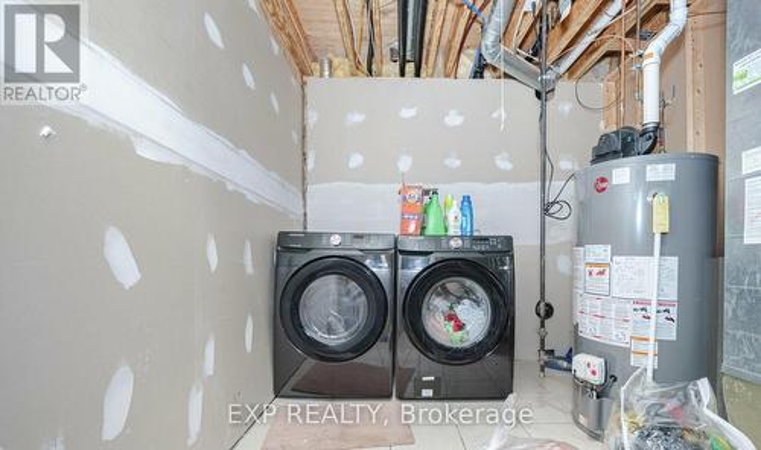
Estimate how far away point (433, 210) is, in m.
2.39
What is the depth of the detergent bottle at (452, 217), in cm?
239.8
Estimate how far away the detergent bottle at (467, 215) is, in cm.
244.1
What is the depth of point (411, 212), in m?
2.44
